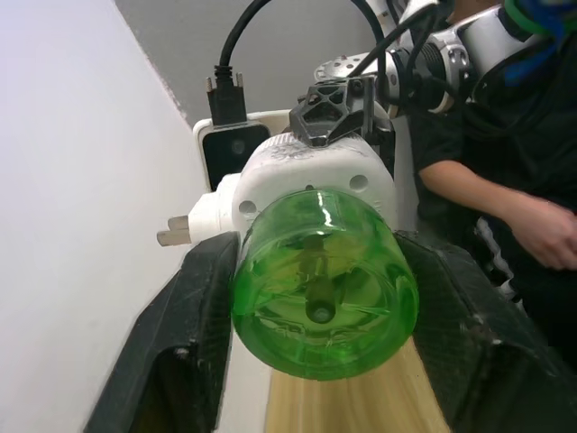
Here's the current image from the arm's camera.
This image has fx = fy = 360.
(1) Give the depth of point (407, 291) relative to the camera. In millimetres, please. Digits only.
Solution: 76
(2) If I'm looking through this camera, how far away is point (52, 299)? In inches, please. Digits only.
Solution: 10
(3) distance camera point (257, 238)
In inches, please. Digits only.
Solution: 3
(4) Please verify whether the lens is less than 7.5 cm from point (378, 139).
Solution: No
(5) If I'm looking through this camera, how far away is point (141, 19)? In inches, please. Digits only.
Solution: 23
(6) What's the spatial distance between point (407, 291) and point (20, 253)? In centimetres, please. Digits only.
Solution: 28
